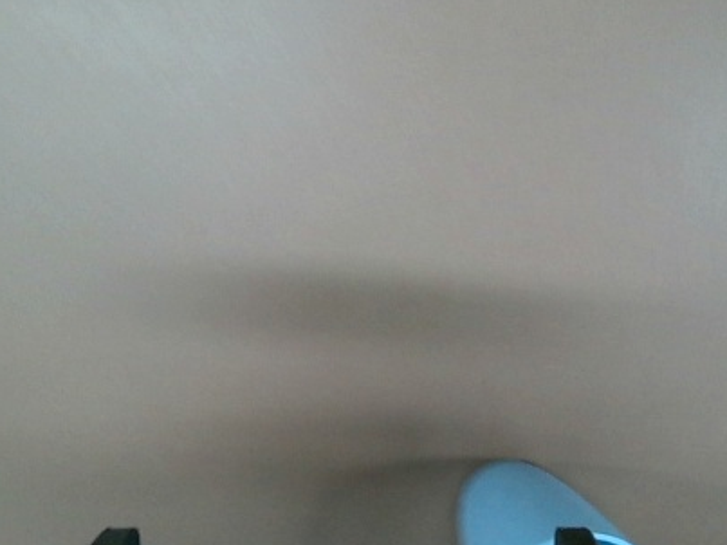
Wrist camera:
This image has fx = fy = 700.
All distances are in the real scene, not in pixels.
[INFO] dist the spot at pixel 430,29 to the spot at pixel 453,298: 5.3 inches
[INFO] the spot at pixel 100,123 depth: 13.2 inches
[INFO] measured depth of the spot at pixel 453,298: 14.5 inches
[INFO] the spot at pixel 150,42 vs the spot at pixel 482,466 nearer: the spot at pixel 150,42
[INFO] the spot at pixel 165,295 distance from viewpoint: 13.9 inches
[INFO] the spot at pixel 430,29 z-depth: 13.4 inches
